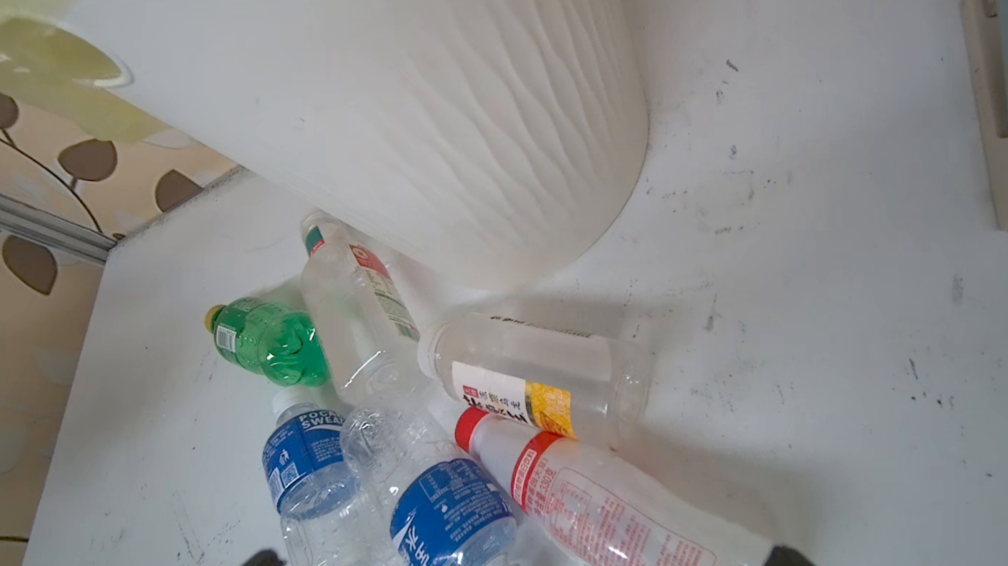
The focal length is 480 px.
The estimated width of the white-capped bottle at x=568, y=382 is 0.053 meters.
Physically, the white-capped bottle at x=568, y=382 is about 0.151 meters in length.
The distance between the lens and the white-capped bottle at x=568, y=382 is 0.258 meters.
